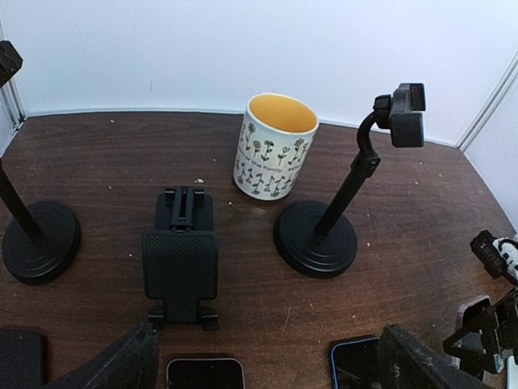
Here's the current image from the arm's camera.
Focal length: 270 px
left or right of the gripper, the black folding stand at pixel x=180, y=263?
The black folding stand at pixel x=180, y=263? left.
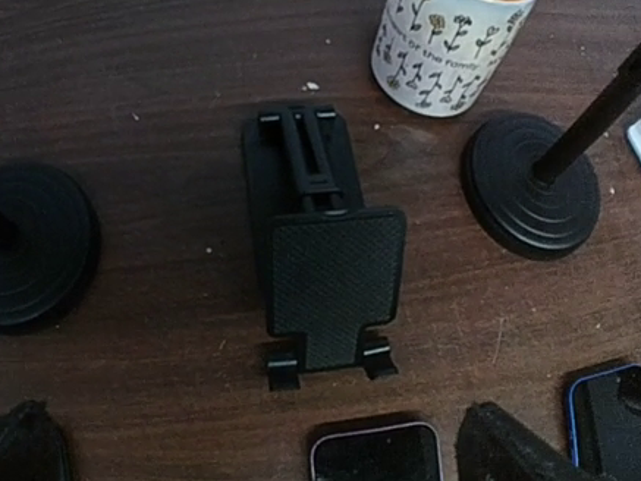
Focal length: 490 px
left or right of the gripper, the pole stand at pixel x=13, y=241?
The pole stand at pixel x=13, y=241? left.
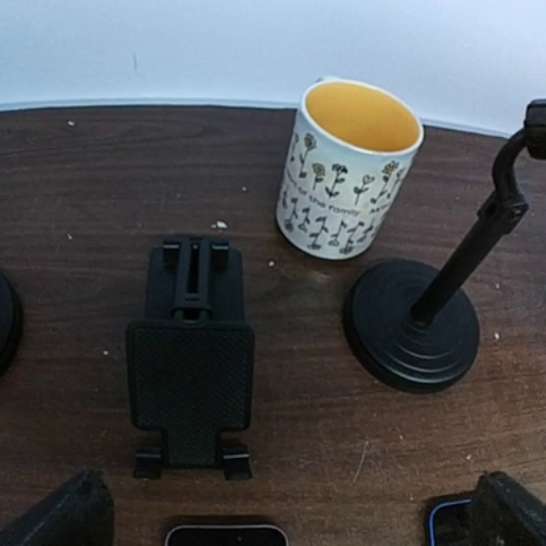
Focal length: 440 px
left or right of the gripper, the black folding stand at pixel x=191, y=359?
The black folding stand at pixel x=191, y=359? left.
